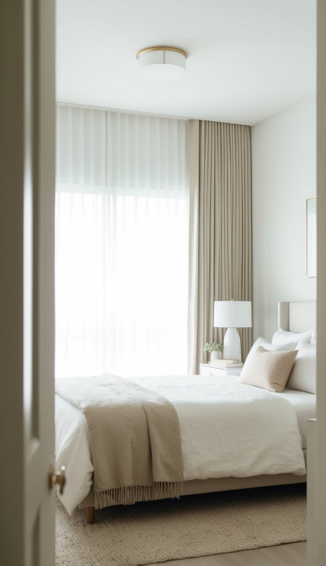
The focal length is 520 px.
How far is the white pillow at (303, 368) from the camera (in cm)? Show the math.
Edges: (310, 343), (299, 391)
True span: about 34.1 cm
Span in pixels = sqrt((310 - 299)^2 + (391 - 343)^2) = 49 px
Depth = focal length * true span / span in pixels = 520 * 34.1 / 49 = 361.9 cm
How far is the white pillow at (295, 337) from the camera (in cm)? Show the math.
Edges: (272, 336), (312, 336)
True span: about 34.7 cm
Span in pixels = 312 - 272 = 40 px
Depth = focal length * true span / span in pixels = 520 * 34.7 / 40 = 451.1 cm
